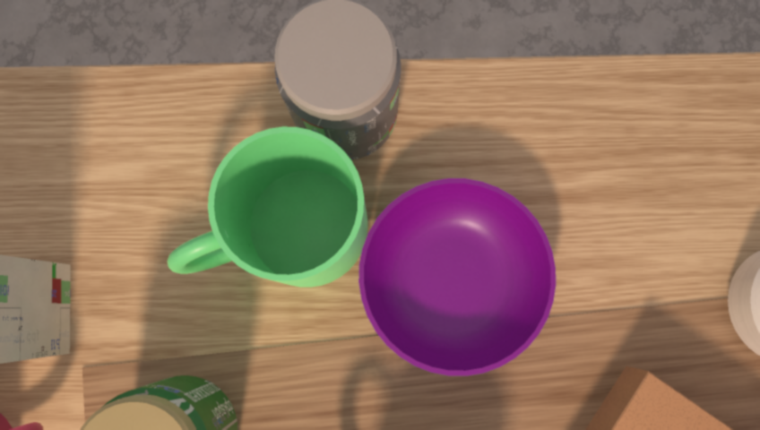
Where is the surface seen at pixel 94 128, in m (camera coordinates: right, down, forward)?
(-0.187, -0.057, 0.458)

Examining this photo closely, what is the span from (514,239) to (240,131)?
19.0 centimetres

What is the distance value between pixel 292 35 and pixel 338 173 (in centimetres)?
9.6

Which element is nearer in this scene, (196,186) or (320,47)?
(320,47)

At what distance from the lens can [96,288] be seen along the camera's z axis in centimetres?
44.4

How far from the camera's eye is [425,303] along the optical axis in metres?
0.44

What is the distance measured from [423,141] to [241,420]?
210 millimetres

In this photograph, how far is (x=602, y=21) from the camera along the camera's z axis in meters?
1.30

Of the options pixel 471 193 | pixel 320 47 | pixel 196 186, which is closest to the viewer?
pixel 320 47

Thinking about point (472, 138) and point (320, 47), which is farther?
point (472, 138)

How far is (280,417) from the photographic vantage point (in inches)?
16.98

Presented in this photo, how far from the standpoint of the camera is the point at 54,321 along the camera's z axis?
419 millimetres

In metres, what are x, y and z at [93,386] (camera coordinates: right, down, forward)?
(-0.178, 0.107, 0.434)

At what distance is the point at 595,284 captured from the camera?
443mm

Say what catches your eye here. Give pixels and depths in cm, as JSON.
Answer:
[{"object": "jar", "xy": [340, 73], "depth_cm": 35.3}, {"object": "bowl", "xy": [457, 277], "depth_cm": 43.9}]

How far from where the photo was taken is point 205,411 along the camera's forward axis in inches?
14.66

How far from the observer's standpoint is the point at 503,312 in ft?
1.42
